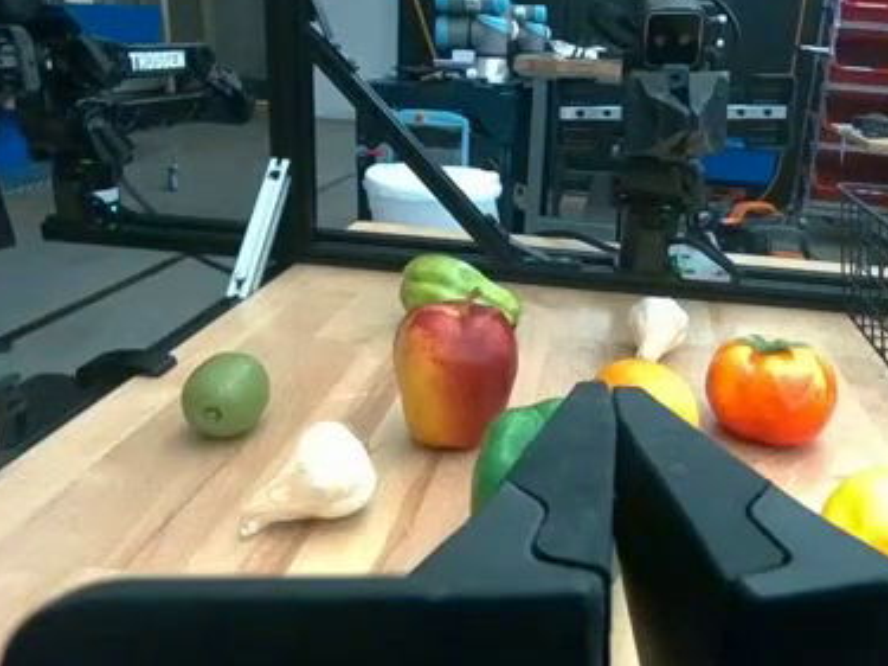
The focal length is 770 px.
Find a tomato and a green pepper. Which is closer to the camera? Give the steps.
Tomato: pixel (770, 378), depth: about 47.2 cm
Green pepper: pixel (439, 278), depth: about 62.2 cm
Compare the depths: 47.2 < 62.2
Answer: tomato
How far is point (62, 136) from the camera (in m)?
0.769
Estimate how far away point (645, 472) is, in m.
0.082
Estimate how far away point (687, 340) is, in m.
0.657
